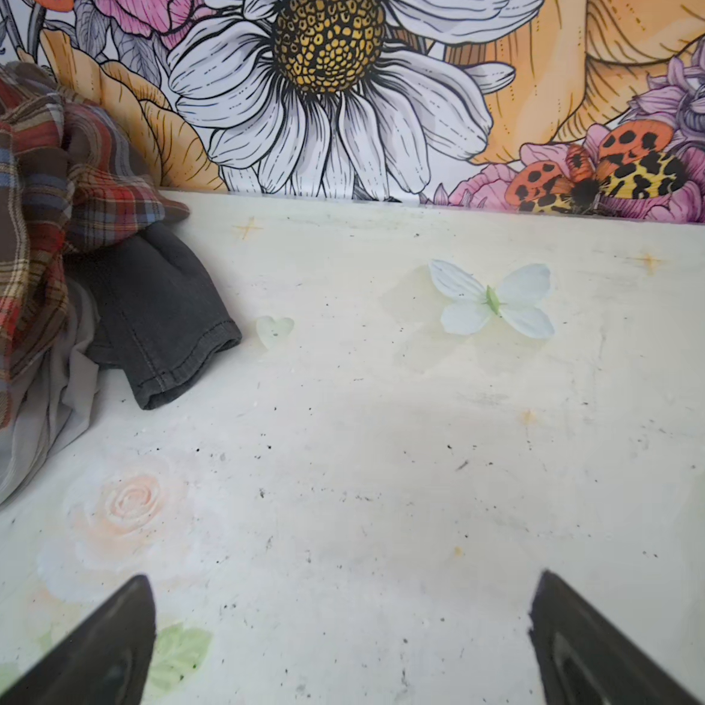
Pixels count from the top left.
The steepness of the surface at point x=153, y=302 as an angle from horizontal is 27°.
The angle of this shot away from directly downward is 37°.
